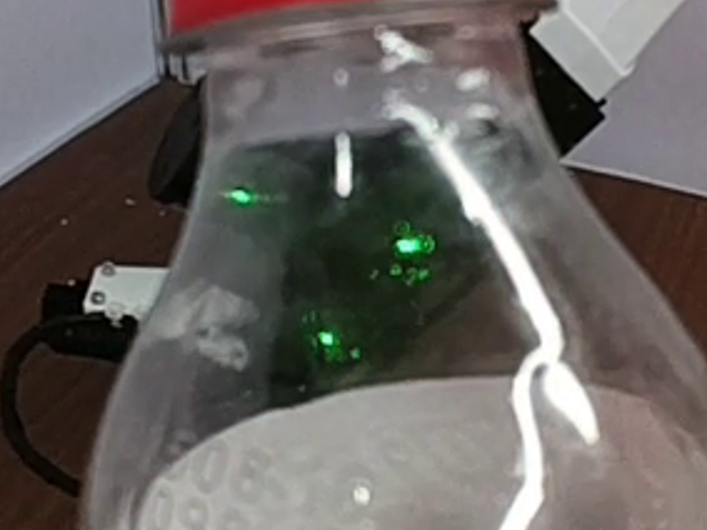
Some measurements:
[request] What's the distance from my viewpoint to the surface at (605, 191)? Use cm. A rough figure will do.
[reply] The surface at (605, 191) sits about 71 centimetres away.
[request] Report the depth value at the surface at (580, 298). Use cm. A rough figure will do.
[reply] 6 centimetres from the camera.
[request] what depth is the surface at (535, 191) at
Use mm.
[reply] About 62 millimetres from the camera.
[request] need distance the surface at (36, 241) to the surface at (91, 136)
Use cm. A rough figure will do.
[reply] Best guess: 18 centimetres.
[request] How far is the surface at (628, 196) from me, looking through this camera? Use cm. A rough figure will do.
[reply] Roughly 69 centimetres.
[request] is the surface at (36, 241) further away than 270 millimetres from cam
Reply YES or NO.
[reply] YES
